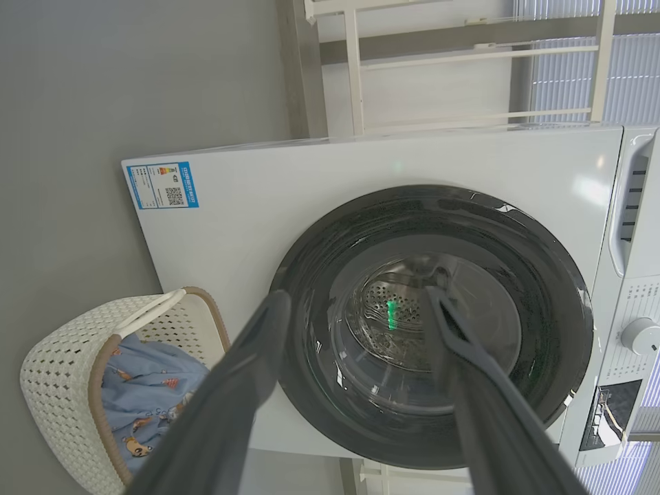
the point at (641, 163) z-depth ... 0.34 m
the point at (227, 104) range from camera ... 0.77 m
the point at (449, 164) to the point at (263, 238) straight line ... 0.27 m
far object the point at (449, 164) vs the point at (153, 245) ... the point at (153, 245)
